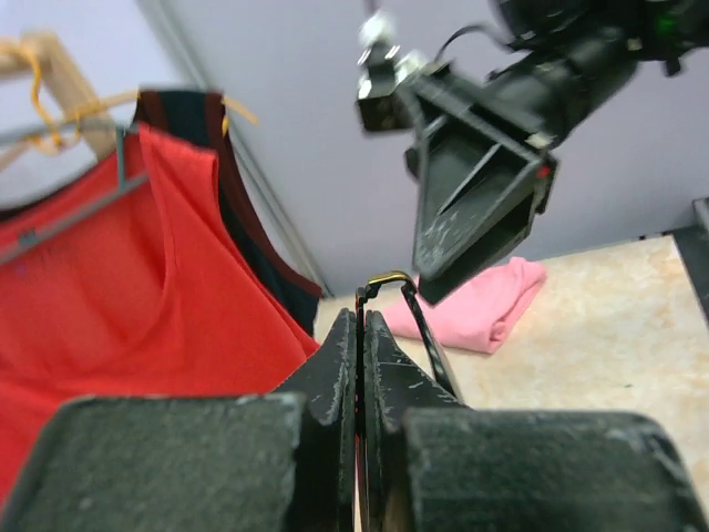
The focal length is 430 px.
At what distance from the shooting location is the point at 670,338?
48.1 centimetres

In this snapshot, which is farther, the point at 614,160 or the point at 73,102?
the point at 614,160

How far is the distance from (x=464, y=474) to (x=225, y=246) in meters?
0.438

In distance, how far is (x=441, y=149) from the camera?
0.242m

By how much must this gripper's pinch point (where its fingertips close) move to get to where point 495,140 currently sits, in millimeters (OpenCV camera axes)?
(69, -84, 73)

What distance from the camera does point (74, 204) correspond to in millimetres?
409

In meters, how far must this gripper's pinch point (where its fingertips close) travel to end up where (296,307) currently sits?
0.401

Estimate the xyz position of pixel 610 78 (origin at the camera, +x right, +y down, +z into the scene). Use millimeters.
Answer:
(153, -115, 261)

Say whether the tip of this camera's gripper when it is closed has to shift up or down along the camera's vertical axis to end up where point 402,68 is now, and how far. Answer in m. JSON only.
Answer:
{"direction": "up", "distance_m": 0.153}

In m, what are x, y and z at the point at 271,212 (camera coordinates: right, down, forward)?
(-0.193, -0.119, 0.946)

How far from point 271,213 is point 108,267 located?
20.94 inches

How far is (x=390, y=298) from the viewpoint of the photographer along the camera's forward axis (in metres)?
0.841

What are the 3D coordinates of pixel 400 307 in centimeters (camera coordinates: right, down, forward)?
(6.9, 7.0, 74.8)

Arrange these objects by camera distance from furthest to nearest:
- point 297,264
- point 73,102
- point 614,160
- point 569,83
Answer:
1. point 297,264
2. point 614,160
3. point 73,102
4. point 569,83

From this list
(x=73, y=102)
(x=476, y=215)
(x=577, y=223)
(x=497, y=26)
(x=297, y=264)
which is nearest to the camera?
(x=476, y=215)

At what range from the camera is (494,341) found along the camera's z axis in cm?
59.1

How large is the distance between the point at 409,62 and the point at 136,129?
0.868 ft

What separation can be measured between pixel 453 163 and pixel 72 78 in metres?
0.461

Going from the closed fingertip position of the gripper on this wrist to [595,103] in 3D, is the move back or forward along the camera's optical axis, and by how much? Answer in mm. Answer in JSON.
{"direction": "forward", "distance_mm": 116}

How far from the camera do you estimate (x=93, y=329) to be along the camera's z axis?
439 mm

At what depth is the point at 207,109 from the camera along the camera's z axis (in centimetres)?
47.5

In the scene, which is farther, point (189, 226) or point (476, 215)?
point (189, 226)

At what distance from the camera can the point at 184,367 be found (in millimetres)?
461

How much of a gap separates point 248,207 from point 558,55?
36.7 centimetres

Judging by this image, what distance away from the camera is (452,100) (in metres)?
0.240

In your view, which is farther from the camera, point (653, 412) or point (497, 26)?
point (497, 26)

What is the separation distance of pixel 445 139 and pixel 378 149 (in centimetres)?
57.1
